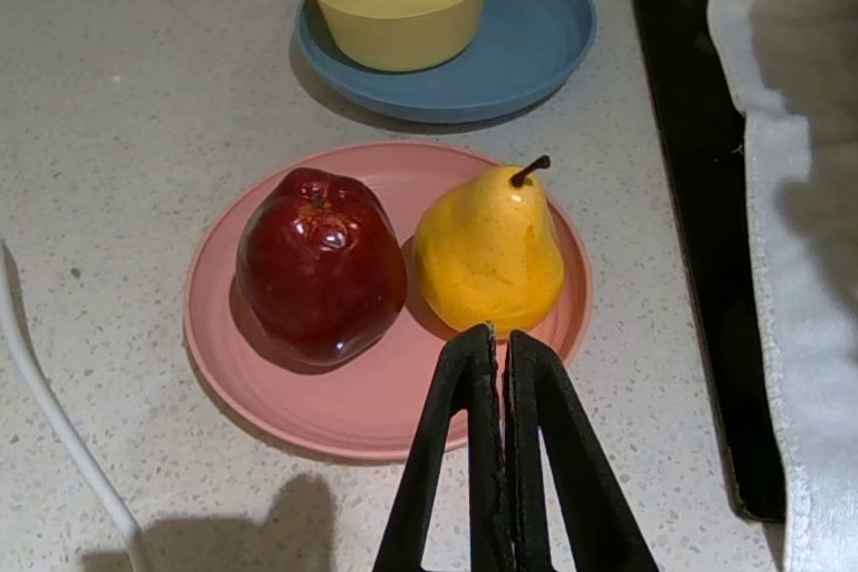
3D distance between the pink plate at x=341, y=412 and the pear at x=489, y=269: 9.8 centimetres
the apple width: 7.0 centimetres
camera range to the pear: 32.4 centimetres
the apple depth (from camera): 30.2 centimetres
